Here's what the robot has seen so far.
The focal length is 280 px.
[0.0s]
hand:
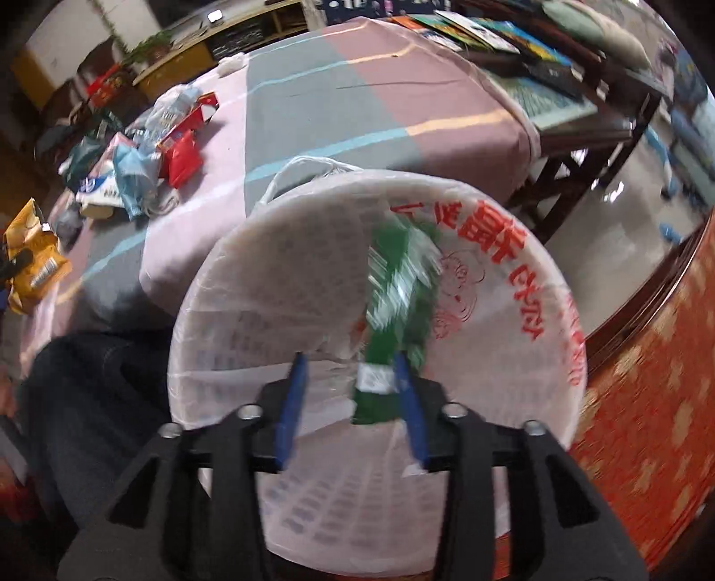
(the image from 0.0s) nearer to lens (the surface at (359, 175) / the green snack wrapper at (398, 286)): the green snack wrapper at (398, 286)
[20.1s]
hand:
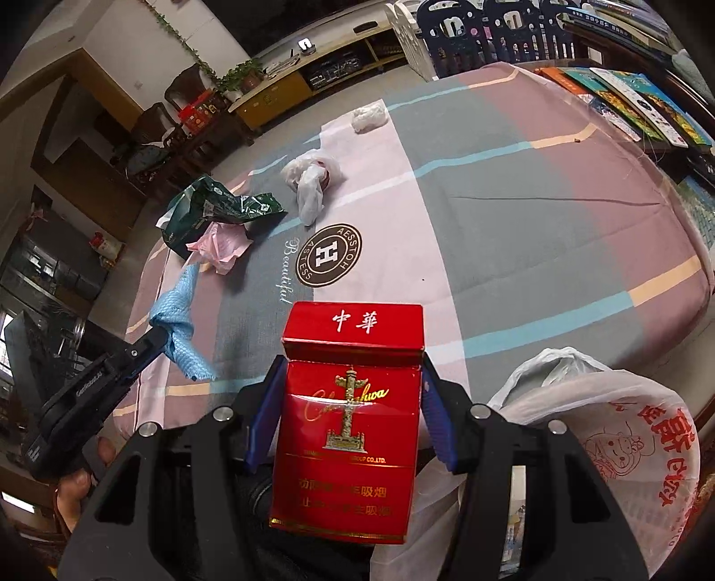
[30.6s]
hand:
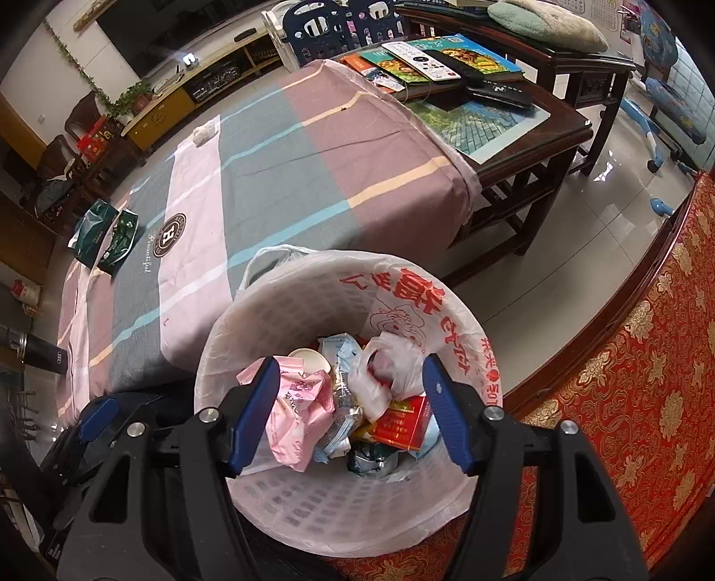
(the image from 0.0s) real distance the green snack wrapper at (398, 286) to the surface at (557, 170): 532mm
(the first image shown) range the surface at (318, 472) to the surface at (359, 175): 255mm
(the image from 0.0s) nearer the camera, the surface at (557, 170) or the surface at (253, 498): the surface at (253, 498)
